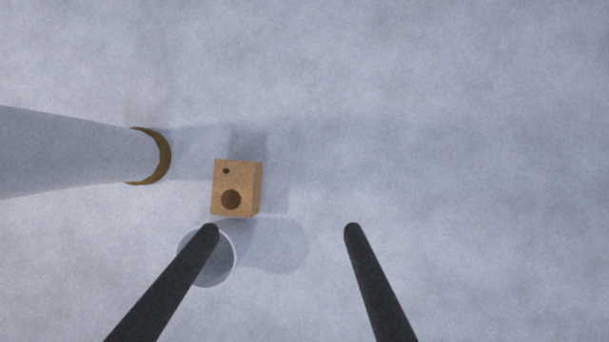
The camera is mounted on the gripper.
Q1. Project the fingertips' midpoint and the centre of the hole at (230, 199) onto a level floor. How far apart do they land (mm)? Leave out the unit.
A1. 102

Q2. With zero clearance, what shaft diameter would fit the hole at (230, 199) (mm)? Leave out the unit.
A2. 29

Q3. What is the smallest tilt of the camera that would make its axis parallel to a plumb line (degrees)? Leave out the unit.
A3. 4

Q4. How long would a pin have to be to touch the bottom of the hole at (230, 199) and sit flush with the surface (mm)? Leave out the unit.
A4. 31

